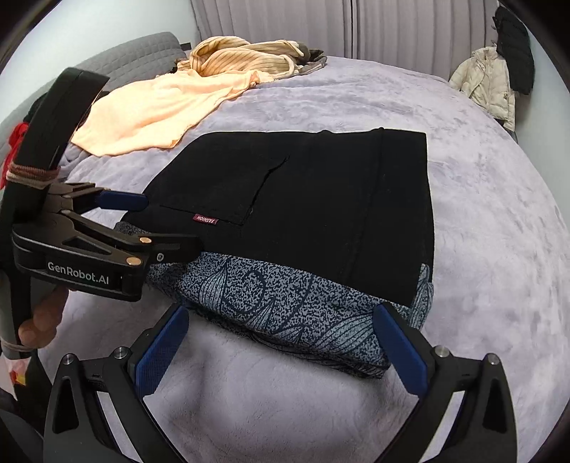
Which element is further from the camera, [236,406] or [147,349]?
[236,406]

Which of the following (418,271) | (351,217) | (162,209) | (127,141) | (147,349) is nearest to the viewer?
(147,349)

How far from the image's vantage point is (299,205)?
14.7 centimetres

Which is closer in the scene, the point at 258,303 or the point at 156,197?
the point at 258,303

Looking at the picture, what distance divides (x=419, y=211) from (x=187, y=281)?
0.528 feet

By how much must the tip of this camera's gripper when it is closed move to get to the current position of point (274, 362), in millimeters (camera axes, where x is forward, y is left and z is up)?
(2, 5, -42)

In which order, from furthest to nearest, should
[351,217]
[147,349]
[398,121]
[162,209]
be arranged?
[398,121] → [162,209] → [351,217] → [147,349]

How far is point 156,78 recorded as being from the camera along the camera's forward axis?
0.600m

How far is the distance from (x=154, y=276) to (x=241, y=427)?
0.403 ft

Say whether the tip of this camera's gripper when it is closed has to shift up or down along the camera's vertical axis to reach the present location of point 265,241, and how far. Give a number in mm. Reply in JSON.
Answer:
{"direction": "up", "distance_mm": 38}

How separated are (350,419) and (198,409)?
10.0 cm

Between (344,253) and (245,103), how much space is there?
1.442 ft

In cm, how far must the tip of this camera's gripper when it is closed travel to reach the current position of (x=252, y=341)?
3.9

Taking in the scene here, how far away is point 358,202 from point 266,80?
653 mm

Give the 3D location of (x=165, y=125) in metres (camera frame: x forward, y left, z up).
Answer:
(0.430, 0.283, 0.292)

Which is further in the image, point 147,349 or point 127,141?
point 127,141

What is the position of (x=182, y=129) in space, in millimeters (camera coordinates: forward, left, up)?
(376, 201, 237)

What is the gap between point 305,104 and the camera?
0.375m

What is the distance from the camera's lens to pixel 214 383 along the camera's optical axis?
0.123 m

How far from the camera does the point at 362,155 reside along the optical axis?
161 mm

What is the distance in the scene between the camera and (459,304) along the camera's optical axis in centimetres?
12.8

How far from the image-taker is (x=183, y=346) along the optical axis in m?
0.141

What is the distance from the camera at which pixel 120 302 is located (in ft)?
0.545

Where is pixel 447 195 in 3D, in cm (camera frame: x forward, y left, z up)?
(20.1, -20.0, 5.7)

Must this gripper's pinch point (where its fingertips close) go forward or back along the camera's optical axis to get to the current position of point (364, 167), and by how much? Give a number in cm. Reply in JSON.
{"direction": "forward", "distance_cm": 2.4}

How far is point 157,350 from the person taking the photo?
7.0 cm
